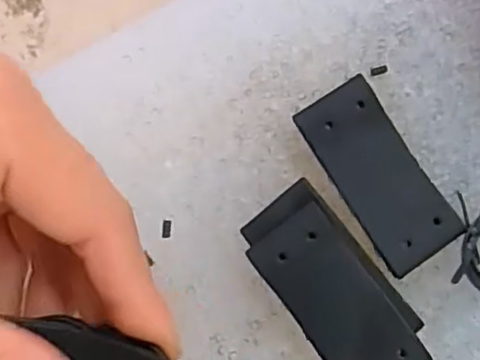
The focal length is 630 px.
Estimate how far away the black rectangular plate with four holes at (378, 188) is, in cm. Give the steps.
Edge pixels: (324, 96), (432, 255)
Actual size ≈ 6.1 cm
Size in the image = √((432 − 324)² + (255 − 96)²) = 192 px
Distance = focal length × actual size ÷ size in the image = 630 × 6.1 ÷ 192 = 20.0 cm
